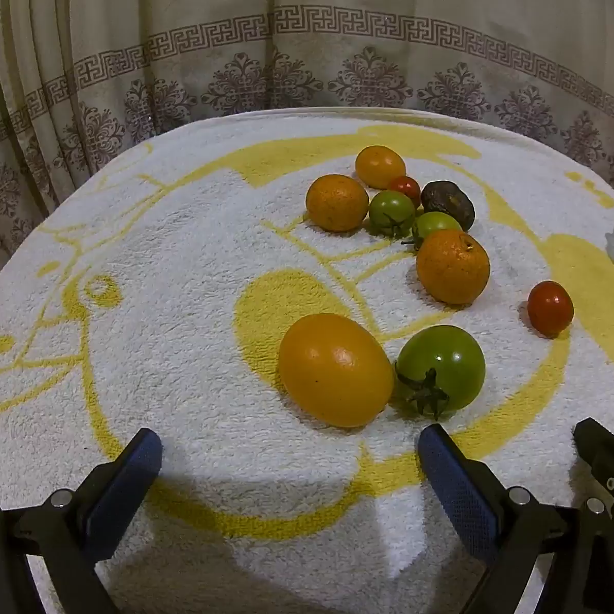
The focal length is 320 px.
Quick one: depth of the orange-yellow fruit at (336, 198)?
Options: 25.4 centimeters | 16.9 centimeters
16.9 centimeters
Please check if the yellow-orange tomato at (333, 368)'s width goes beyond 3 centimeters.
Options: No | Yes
Yes
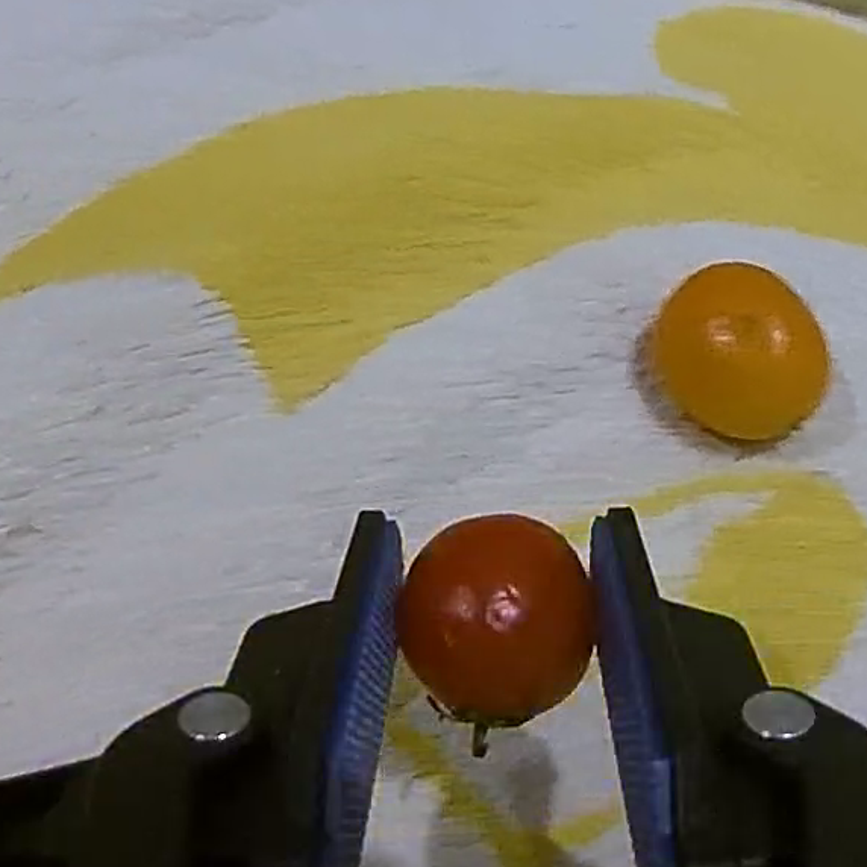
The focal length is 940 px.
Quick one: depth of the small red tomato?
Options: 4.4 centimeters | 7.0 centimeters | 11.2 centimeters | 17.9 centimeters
11.2 centimeters
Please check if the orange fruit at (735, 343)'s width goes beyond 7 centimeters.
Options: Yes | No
No
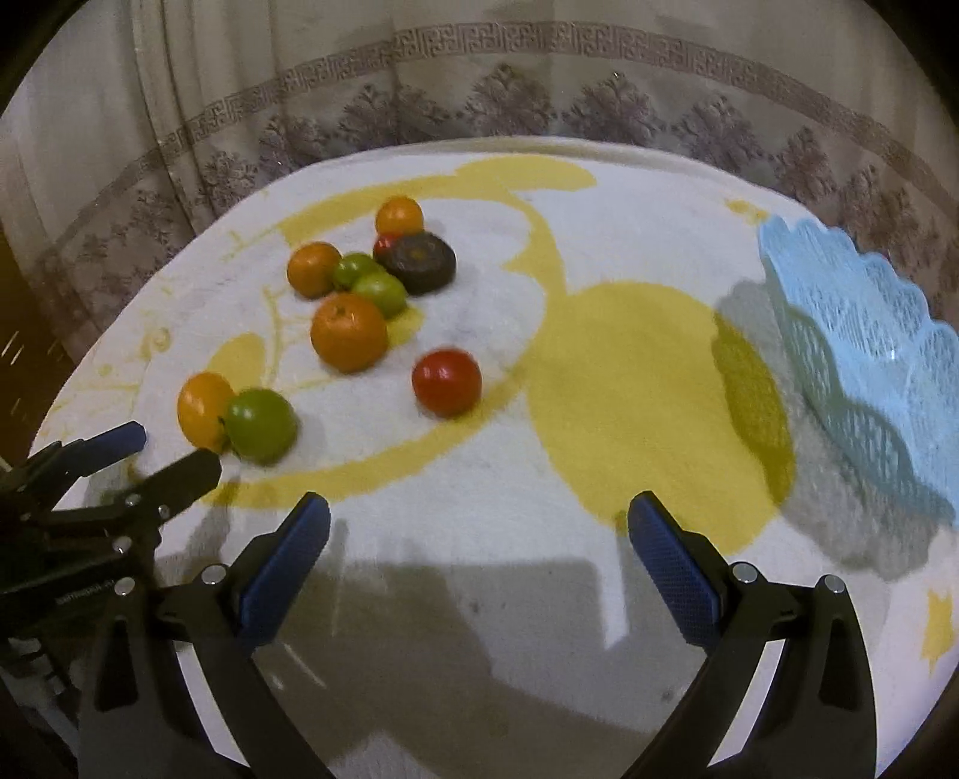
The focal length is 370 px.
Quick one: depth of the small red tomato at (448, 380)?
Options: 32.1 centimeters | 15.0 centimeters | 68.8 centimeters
15.0 centimeters
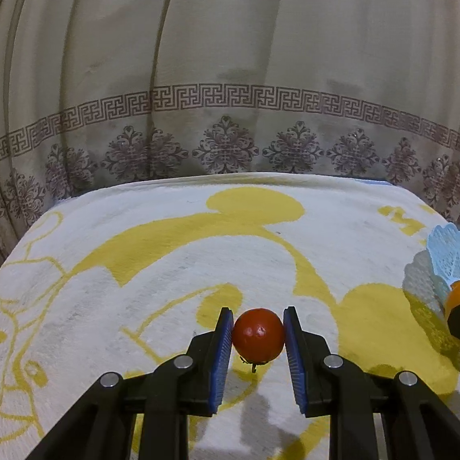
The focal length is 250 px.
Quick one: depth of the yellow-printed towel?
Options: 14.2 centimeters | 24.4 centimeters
24.4 centimeters
